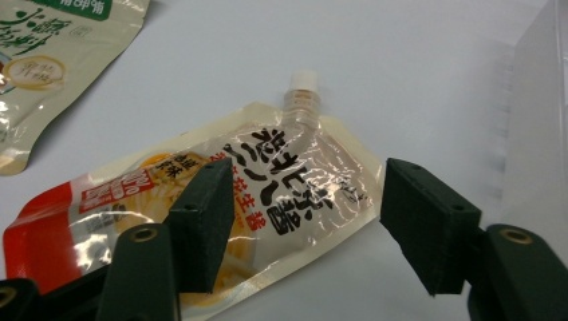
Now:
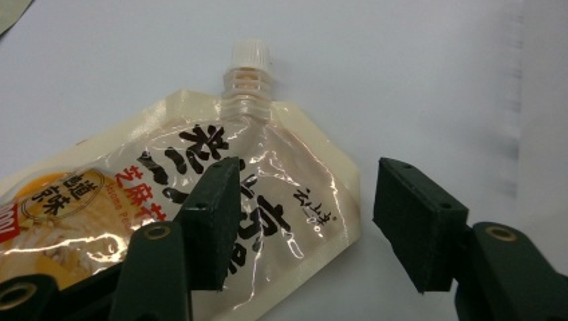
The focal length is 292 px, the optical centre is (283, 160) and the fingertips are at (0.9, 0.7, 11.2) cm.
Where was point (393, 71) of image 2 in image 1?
[409, 100]
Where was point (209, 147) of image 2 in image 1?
[273, 145]
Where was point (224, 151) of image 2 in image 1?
[284, 148]
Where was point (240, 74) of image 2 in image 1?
[298, 94]
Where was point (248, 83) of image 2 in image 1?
[304, 101]
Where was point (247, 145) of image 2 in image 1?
[301, 145]
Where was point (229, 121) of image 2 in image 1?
[288, 127]
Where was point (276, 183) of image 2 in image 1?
[322, 172]
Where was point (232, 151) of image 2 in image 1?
[291, 149]
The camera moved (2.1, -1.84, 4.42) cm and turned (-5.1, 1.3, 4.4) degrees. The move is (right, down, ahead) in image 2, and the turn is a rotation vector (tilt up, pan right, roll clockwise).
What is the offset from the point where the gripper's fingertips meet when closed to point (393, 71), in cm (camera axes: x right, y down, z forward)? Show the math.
Same point in image 1: (409, 100)
Lens distortion: small
Without the rotation = (409, 100) rotated by (5.1, -1.3, -4.4) degrees = (398, 64)
Parallax in y = 64 - 71 = -7 px, too small to triangulate
Depth by eye ≈ 15.5 cm
Right of the camera = (x - centre x) * depth / focal length = (393 - 283) * 15.5 / 292 = 5.8 cm
Down from the camera = (y - centre y) * depth / focal length = (71 - 160) * 15.5 / 292 = -4.7 cm
From the fingertips = (right, down, depth) - fingertips = (5.8, -4.7, 15.5) - (0.9, 0.7, 11.2) = (4.9, -5.4, 4.3) cm
Between the fingers? no
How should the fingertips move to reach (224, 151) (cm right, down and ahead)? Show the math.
Same point in image 1: (284, 148)
Lens distortion: small
Without the rotation = (284, 148) rotated by (5.1, -1.3, -4.4) degrees = (275, 122)
Parallax in x = 275 - 224 = 51 px
Pixels from centre = 275 - 283 = -8 px
Depth = (focal length * move right - pixels from centre * move ahead) / parallax = (292 * 2.1 - (-8) * 4.42) / 51 = (613.2 - (-35.36)) / 51 = 648.56 / 51 = 12.7 cm
Right of the camera = (x - centre x) * depth / focal length = (224 - 283) * 12.7 / 292 = -2.6 cm
Down from the camera = (y - centre y) * depth / focal length = (151 - 160) * 12.7 / 292 = -0.4 cm
From the fingertips = (right, down, depth) - fingertips = (-2.6, -0.4, 12.7) - (0.9, 0.7, 11.2) = (-3.5, -1.1, 1.5) cm
Between the fingers? no
